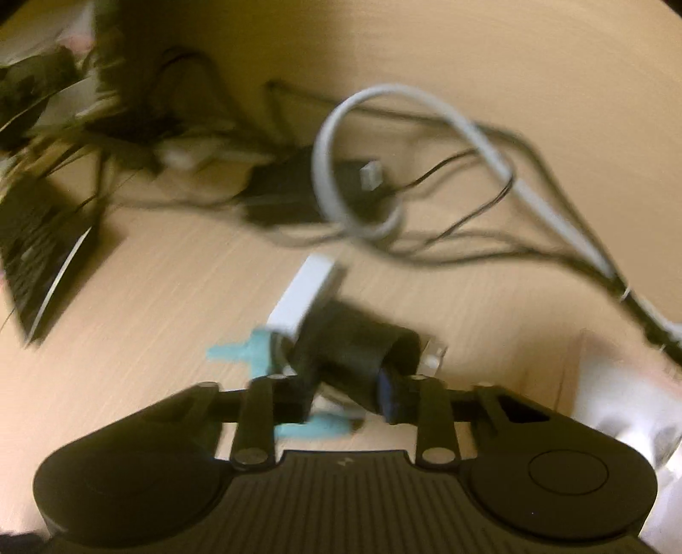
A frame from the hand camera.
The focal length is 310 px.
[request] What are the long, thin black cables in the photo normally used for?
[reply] Carrying electrical power or data
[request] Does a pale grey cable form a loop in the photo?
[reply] Yes, it does.
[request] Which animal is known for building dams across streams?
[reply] The beaver
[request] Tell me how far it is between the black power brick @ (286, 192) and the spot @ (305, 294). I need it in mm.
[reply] The distance from the black power brick @ (286, 192) to the spot @ (305, 294) is 93 mm.
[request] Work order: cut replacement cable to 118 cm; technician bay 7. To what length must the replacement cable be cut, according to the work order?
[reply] 118 cm
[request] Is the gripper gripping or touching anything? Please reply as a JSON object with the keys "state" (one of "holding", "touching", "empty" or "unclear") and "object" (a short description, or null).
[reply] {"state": "unclear", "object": "dark item with white and teal parts, between or just beyond the fingers"}
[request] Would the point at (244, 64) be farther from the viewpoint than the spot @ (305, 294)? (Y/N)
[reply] Y
